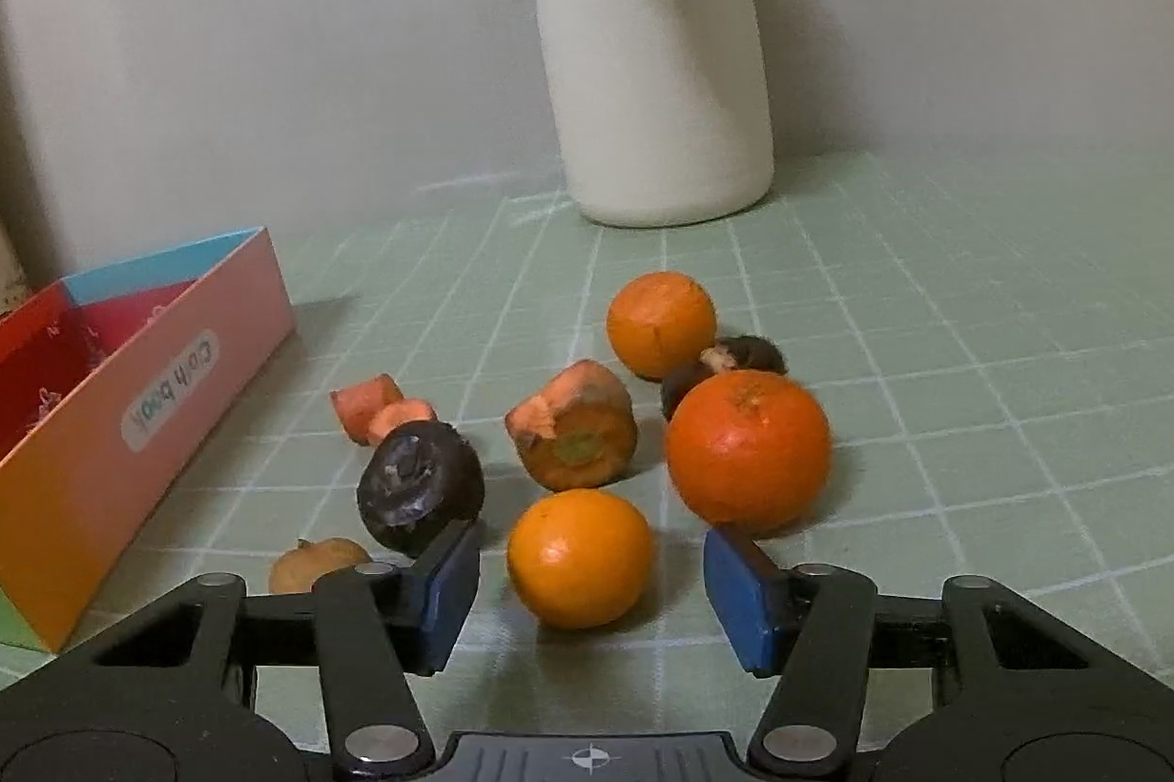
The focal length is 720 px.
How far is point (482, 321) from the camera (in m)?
0.326
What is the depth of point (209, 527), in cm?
21.6
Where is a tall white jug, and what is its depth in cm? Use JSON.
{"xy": [650, 23], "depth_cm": 33.4}
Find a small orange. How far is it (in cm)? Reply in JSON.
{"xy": [581, 557], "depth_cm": 14.8}
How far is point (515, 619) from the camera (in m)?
0.165
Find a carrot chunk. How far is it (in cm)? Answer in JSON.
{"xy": [574, 438], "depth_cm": 19.2}
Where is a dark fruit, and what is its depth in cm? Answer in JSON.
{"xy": [422, 490], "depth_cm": 18.1}
